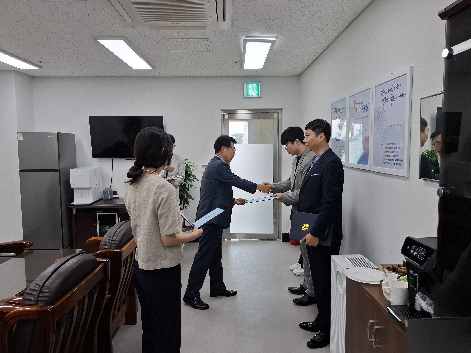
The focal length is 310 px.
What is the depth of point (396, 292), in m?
1.505
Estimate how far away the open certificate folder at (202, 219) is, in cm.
211.6
